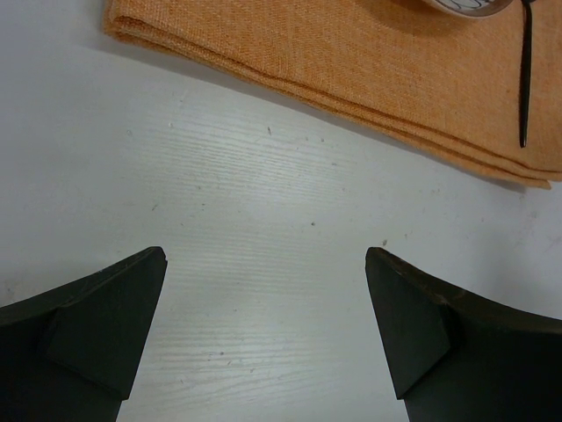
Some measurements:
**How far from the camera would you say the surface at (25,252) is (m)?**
0.175 m from the camera.

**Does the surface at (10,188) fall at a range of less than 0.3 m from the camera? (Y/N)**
Y

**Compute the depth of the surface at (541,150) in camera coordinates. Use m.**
0.349 m from the camera.

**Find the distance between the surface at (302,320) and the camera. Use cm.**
About 24.7 cm.

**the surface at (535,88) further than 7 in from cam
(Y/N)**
Y

